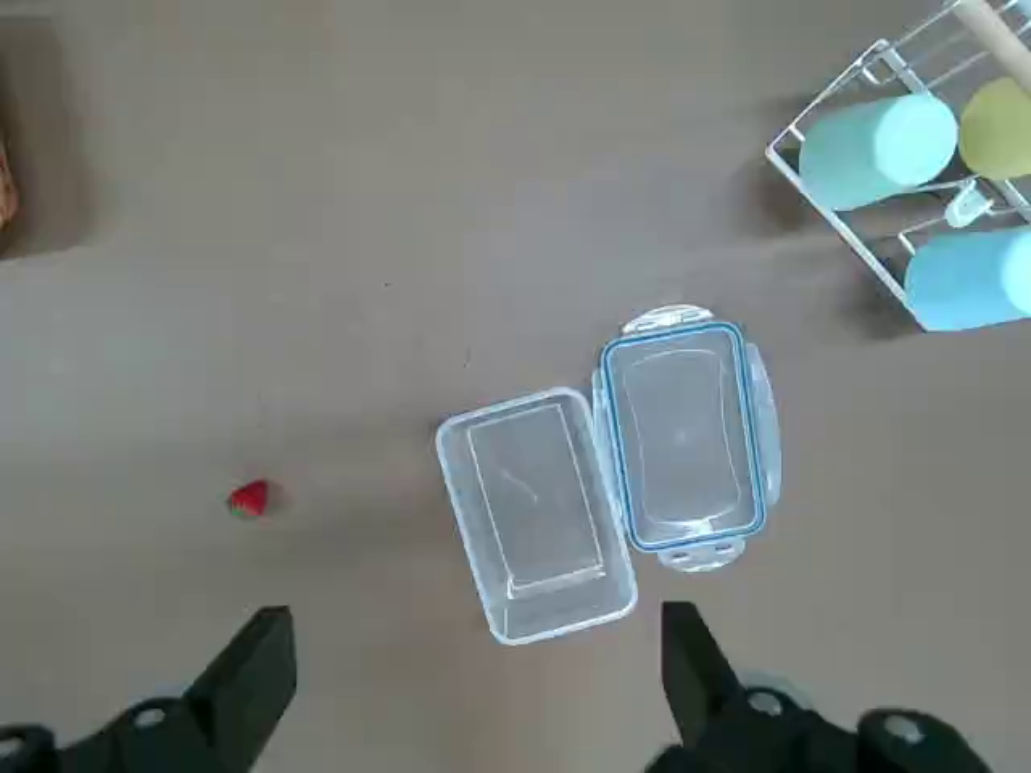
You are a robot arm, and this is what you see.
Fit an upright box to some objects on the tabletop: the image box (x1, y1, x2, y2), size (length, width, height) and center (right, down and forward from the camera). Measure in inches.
1. red strawberry: [227, 480, 271, 519], [1.3, 1.2, 0.8], [-9.6, 4.2, 22.5] in
2. clear plastic container: [437, 388, 636, 644], [7.9, 5.6, 1.8], [0.7, 4.5, 22.0] in

